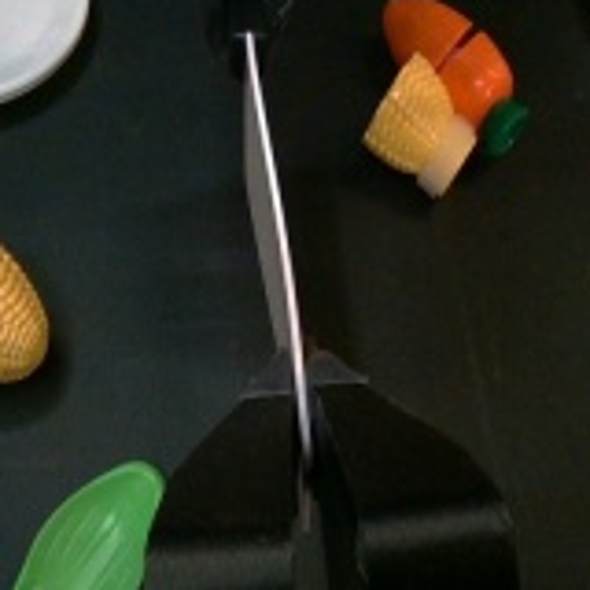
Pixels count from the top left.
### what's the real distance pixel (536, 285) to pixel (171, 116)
It comes to 0.197 m.

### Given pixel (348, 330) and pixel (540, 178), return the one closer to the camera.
Pixel (348, 330) is nearer the lens.

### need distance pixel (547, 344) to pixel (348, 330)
Best guess: 0.093 m.

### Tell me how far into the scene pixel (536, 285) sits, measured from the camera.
I'd estimate 0.281 m.

